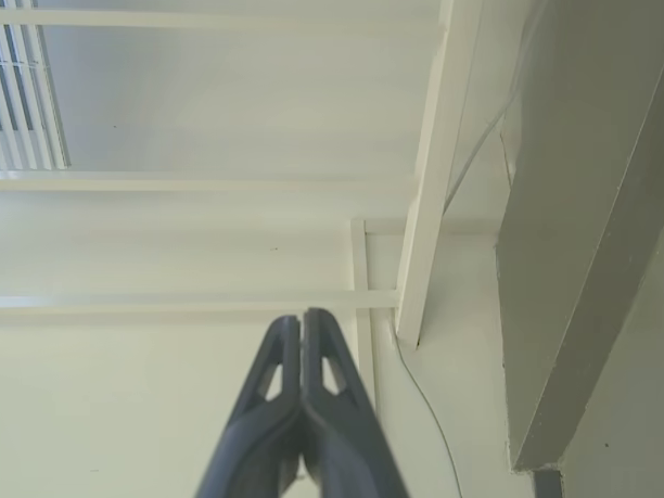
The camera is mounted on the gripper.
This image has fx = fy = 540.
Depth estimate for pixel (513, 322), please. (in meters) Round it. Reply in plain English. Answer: 0.88 meters, roughly.
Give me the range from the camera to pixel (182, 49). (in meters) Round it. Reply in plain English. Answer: That's 0.87 meters.
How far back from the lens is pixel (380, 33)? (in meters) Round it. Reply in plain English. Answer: 0.64 meters from the camera.
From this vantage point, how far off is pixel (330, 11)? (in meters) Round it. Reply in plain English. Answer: I'd say 0.87 meters.
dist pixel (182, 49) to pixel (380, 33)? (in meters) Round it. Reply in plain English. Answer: Straight line: 0.39 meters.
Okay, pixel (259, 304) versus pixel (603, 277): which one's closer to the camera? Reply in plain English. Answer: Pixel (603, 277), it seems.
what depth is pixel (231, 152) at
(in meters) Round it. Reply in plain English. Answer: Looks like 0.95 meters.
